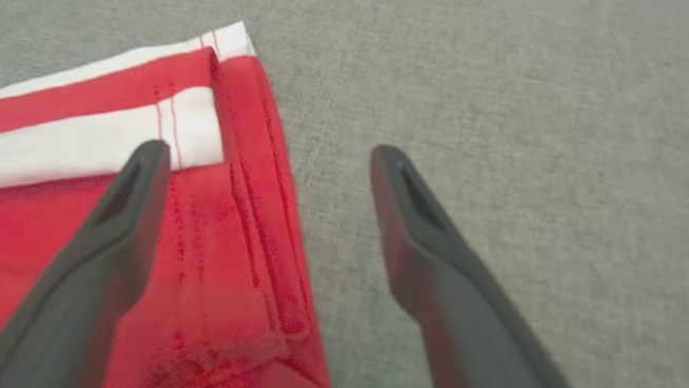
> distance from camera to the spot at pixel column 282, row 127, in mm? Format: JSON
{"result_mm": 166}
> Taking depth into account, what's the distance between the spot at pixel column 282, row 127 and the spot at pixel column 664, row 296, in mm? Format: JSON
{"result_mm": 112}
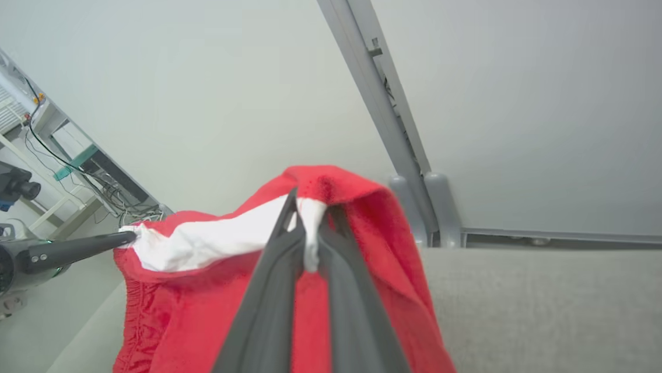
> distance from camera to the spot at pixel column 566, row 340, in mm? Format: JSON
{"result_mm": 194}
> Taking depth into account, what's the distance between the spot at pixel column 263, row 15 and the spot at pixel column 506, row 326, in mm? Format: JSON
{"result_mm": 482}
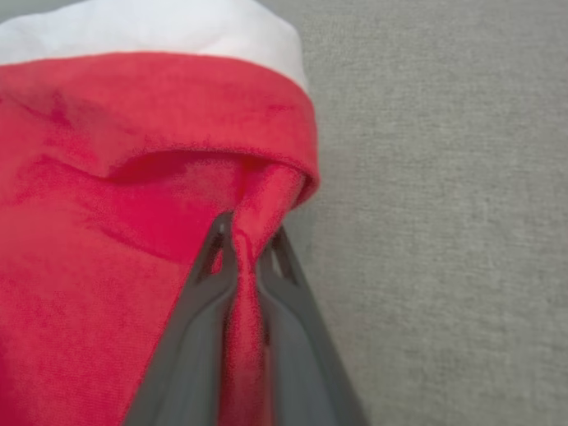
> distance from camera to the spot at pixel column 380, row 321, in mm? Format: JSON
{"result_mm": 141}
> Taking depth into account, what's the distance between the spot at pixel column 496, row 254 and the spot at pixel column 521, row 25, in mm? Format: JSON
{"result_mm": 130}
